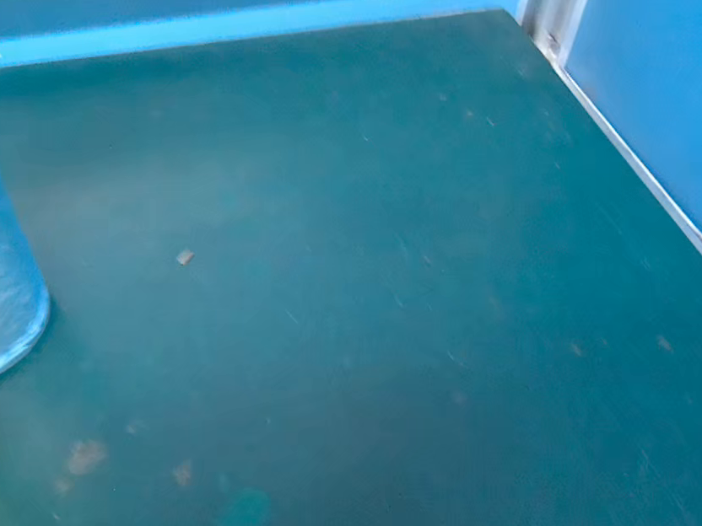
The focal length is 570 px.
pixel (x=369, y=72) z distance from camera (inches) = 16
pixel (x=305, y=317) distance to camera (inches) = 10
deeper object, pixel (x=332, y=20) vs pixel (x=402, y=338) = pixel (x=332, y=20)
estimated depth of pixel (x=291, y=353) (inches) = 10
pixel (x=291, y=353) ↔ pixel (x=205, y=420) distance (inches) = 2
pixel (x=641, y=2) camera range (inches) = 16
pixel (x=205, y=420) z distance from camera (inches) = 9
